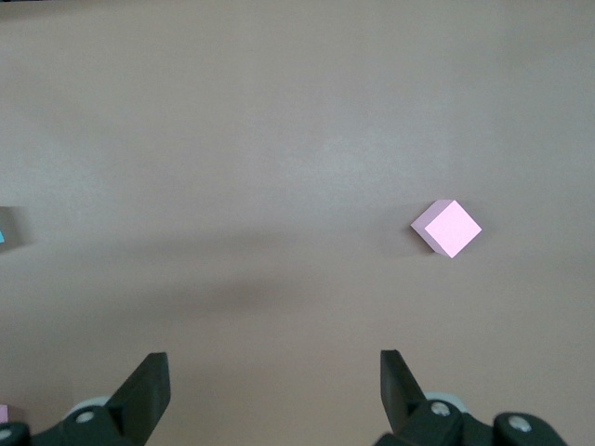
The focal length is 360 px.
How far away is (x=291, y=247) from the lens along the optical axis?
57.3cm

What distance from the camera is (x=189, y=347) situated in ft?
1.916

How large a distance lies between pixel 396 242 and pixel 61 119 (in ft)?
1.835

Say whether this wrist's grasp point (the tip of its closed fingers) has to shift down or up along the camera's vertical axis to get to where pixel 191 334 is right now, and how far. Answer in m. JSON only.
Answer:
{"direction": "down", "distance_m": 0.120}

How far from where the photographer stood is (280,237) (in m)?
0.571

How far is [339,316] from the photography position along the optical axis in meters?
0.581

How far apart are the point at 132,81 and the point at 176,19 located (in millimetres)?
115

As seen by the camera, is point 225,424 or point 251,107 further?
point 225,424

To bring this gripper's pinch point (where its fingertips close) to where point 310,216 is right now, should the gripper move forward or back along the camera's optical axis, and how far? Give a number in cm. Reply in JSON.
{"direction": "forward", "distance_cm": 40.5}

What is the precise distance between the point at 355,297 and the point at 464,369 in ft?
0.715

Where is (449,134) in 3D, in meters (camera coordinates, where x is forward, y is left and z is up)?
(0.559, -0.233, 0.141)

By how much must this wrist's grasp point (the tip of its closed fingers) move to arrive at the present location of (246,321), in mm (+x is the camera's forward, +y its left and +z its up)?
(417, 75, -96)

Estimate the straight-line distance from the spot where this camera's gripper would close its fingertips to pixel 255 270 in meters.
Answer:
0.416

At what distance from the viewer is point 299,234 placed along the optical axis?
0.571 metres

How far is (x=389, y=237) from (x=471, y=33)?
0.337 metres

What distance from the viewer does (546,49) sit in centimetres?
54.8

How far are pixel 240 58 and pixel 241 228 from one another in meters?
0.262

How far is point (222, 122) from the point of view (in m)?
0.557

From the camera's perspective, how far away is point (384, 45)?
0.549 m

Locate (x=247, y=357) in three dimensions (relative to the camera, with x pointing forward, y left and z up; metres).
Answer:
(0.586, 0.085, -0.217)

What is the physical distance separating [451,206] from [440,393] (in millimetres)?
317

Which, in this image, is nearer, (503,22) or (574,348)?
(503,22)

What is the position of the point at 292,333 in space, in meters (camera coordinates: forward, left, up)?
(0.583, 0.012, -0.176)

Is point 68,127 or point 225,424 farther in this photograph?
point 225,424

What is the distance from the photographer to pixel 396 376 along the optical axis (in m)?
0.125
